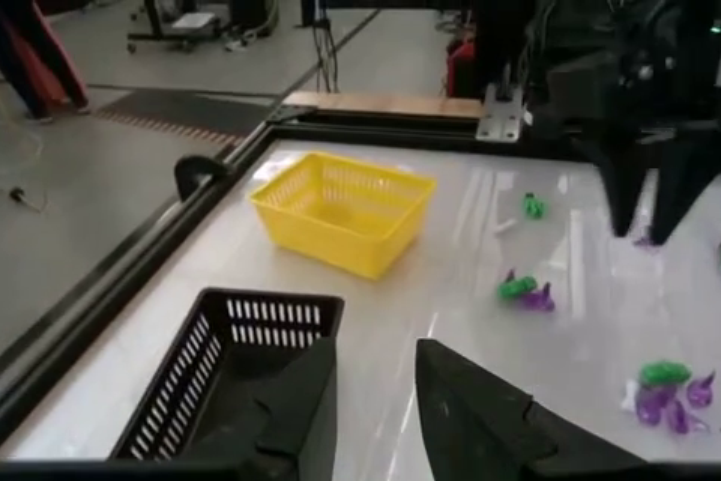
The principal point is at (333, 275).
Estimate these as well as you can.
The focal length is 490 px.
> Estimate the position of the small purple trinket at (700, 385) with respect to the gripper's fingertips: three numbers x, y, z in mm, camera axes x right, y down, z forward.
(243, 57, 222)
